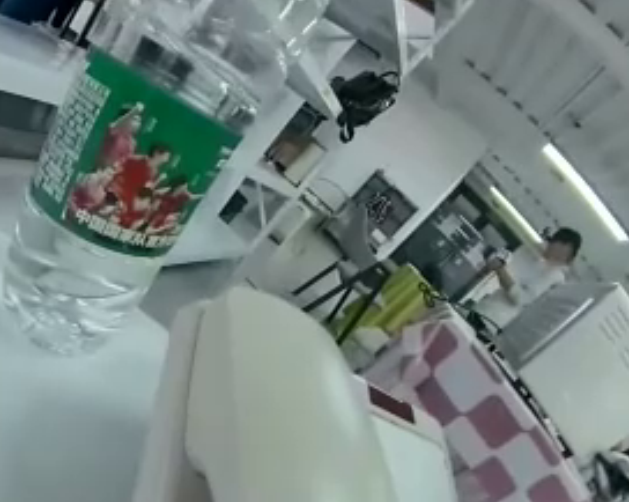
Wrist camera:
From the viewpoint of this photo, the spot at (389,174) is 544.7 cm away.
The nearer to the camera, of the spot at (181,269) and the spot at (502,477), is the spot at (502,477).
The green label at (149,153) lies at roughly 10.2 cm from the camera.
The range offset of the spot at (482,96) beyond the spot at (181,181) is 429.8 cm.
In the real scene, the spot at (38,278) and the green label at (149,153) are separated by 7.1 cm, point to point.
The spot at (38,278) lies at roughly 11.2 cm from the camera.
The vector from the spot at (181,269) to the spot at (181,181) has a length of 164.4 cm.
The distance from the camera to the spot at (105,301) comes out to 12.5 cm.
